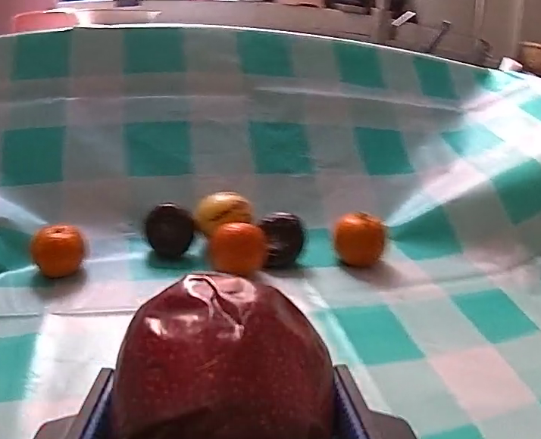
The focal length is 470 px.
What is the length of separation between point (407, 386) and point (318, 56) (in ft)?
1.203

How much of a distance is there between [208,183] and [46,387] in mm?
232

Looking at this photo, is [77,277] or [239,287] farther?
[77,277]

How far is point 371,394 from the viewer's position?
0.769ft

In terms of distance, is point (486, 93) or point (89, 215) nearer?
point (89, 215)

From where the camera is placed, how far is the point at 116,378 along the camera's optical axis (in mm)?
91

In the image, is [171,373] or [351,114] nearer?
[171,373]

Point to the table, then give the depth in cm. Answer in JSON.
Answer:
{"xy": [495, 339], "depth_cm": 28.8}

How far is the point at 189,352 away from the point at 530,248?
0.385 m

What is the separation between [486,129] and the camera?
1.587 feet

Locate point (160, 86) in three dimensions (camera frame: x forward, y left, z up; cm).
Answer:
(41.9, 10.1, 12.7)

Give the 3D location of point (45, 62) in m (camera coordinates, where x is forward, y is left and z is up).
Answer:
(0.393, 0.211, 0.156)

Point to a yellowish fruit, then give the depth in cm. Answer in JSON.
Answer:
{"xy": [223, 210], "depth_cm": 34.4}

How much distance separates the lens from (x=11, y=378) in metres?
0.211

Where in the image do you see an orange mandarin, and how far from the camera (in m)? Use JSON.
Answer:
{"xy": [236, 245], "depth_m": 0.316}

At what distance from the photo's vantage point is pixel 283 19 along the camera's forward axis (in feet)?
3.474

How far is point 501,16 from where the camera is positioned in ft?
3.603

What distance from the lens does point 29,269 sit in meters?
0.309

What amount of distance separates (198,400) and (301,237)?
27.5 cm

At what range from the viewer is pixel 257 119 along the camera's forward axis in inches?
17.21
